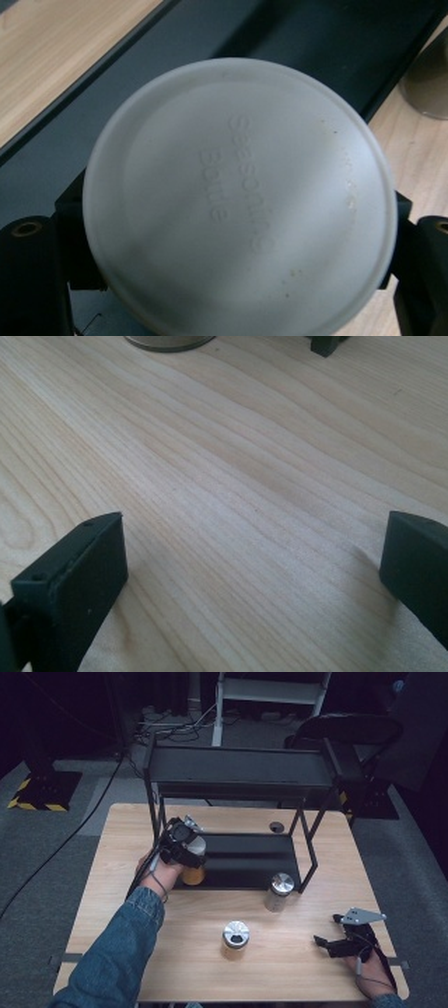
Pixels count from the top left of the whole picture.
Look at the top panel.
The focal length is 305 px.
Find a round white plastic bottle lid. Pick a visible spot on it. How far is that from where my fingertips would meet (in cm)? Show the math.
Where the fingertips would meet: pixel (222, 173), depth: about 11.2 cm
Round white plastic bottle lid: pixel (240, 203), depth: about 7.4 cm
Forward = object depth - fingertip depth = 7.4 - 11.2 = -3.8 cm
Right of the fingertips: about 0.1 cm
Down from the fingertips: about 0.7 cm
Distance = sqrt(forward^2 + right^2 + down^2) = sqrt((-3.8)^2 + 0.1^2 + 0.7^2) = 3.9 cm
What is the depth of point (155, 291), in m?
0.066
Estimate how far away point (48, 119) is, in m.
0.280
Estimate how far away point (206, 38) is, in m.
0.305
